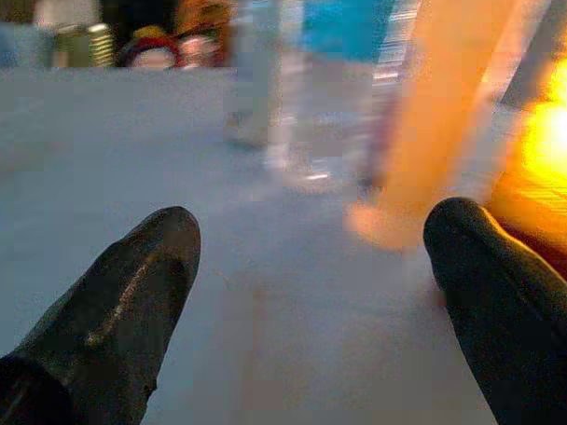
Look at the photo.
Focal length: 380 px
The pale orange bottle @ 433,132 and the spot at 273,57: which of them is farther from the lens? The spot at 273,57.
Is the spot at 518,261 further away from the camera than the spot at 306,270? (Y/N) N.
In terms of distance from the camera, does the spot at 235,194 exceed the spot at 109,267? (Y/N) Y.
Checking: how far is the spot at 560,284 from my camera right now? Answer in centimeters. 6.4 cm.
